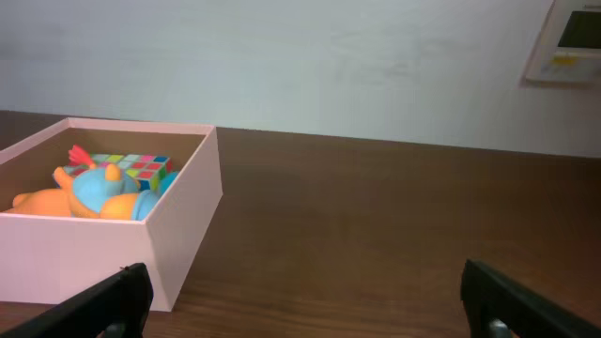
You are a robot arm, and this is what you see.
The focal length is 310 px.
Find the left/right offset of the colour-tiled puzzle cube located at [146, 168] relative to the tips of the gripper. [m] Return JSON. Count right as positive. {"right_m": -0.182}
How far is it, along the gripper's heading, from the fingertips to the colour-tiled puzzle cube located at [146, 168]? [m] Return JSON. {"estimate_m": 0.257}
